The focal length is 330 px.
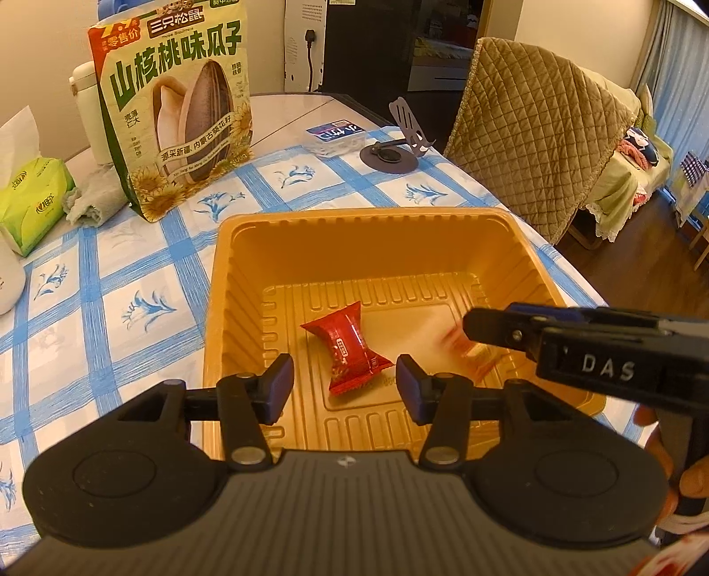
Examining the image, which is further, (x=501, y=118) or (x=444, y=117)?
(x=444, y=117)

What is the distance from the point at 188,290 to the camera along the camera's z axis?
28.9cm

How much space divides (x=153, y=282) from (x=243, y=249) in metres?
0.12

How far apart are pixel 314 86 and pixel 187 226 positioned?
2.146 feet

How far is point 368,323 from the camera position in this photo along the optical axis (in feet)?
0.92

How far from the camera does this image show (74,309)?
10.19 inches

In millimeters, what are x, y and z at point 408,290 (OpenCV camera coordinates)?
(59, 10, 307)

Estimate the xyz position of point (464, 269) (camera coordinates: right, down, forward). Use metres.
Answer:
(0.122, -0.011, 0.326)

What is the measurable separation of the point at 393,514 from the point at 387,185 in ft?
1.35

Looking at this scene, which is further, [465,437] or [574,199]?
[574,199]

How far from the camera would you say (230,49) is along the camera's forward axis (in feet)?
0.97

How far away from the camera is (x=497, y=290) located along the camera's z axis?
297 mm

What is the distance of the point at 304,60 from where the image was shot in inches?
30.82

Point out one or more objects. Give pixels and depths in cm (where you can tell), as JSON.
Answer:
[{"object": "blurred candy", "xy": [463, 344]}, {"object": "phone stand", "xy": [395, 153], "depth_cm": 46.9}, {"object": "small box", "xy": [336, 137], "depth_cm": 43.7}, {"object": "tall sunflower-seed bag", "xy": [177, 110], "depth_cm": 29.2}, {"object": "orange plastic tray", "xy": [248, 274], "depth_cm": 26.5}, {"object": "green tissue pack", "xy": [31, 199]}]

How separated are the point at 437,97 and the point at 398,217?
325.2 centimetres

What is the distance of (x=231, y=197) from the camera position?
0.38 meters

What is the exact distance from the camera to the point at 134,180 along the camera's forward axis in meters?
0.29

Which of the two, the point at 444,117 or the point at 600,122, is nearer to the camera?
the point at 600,122
